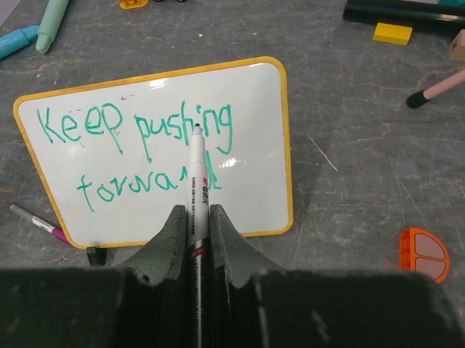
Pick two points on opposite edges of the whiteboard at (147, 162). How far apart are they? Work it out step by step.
Actual size ≈ 29.9 cm
Edge pixels: (40, 178), (288, 142)
Apparent size = sqrt((288 - 40)^2 + (178 - 142)^2) = 251 px
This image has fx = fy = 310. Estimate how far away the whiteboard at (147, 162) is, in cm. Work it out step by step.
Depth = focal length * actual size / apparent size = 310 * 29.9 / 251 = 36.9 cm
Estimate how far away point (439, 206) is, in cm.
38.6
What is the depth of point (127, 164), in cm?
36.9
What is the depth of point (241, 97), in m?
0.321
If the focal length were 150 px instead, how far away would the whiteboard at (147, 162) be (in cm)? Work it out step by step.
Depth = focal length * actual size / apparent size = 150 * 29.9 / 251 = 17.9 cm
